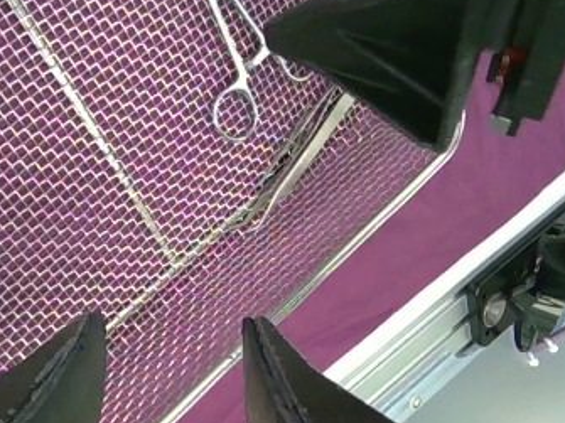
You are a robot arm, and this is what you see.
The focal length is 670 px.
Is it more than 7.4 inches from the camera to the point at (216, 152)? yes
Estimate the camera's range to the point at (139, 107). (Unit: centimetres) 32.3 centimetres
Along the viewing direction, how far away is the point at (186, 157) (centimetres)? 35.1 centimetres
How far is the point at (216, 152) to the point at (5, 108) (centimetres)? 11.7 centimetres
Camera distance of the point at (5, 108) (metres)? 0.282 metres
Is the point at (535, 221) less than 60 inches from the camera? yes
